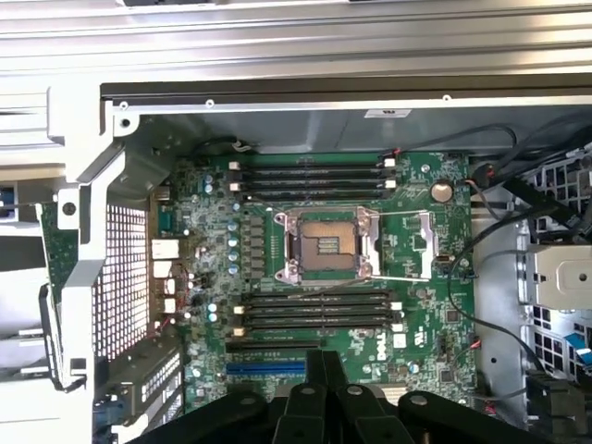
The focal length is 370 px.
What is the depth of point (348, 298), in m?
0.355
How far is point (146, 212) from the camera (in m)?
0.324
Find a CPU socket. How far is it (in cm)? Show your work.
Pixel: (329, 250)
Edge pixels: (284, 247), (374, 245)
Size in pixels = √((374 − 284)² + (247 − 245)²) = 90 px
Actual size ≈ 8.6 cm
Depth = focal length × actual size ÷ size in pixels = 370 × 8.6 ÷ 90 = 35.4 cm
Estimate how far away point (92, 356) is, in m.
0.206
